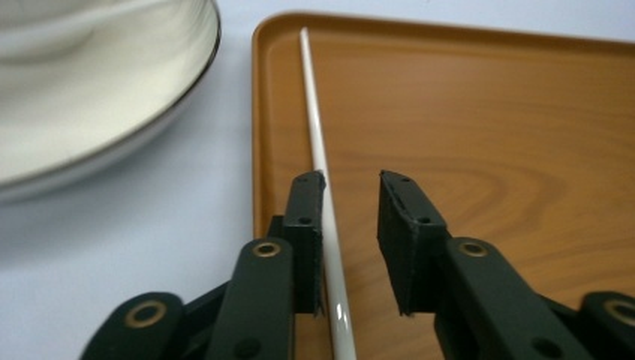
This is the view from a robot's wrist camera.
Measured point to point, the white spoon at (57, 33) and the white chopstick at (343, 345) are 17 cm apart.
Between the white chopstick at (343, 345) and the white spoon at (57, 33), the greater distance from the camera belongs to the white spoon.
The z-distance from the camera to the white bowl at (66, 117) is 14 cm.
